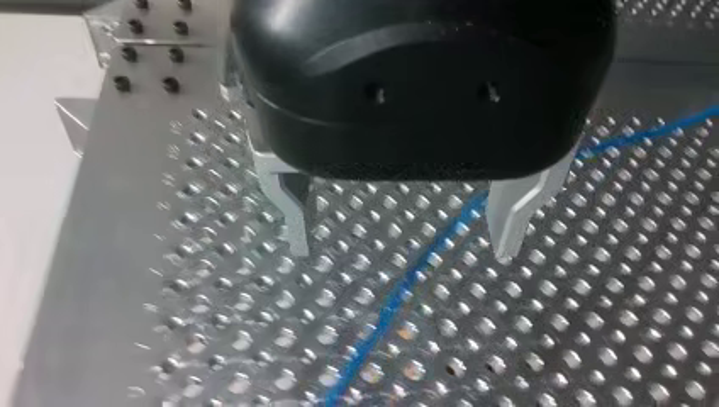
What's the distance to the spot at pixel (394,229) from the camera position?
~0.291 metres

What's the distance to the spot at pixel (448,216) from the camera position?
~0.300 metres

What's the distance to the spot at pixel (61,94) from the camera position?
~0.367 metres

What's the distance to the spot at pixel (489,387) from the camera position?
~0.244 metres

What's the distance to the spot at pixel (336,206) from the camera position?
~0.294 metres

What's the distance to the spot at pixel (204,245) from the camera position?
~0.269 metres

